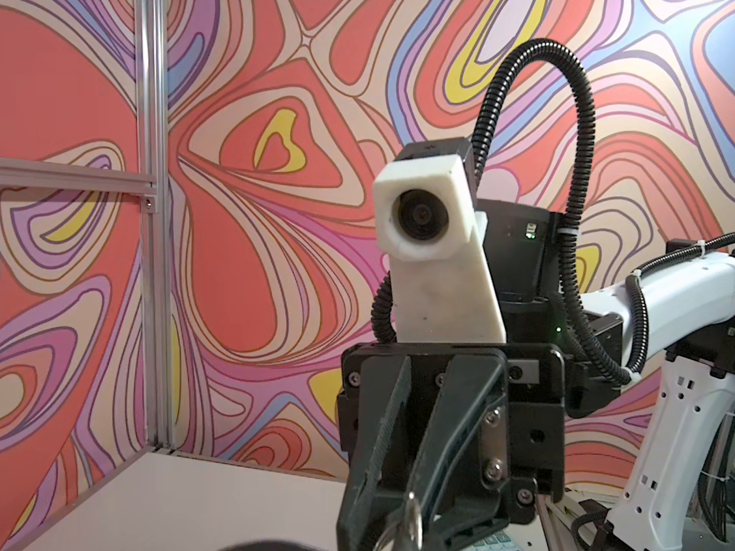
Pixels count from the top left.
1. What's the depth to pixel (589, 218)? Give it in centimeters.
69.0 cm
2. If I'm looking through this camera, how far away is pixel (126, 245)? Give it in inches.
31.8 in
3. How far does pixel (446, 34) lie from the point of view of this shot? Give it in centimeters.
70.4 cm
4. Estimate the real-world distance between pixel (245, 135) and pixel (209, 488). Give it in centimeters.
55.8 cm
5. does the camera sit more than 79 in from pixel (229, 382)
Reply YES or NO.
NO
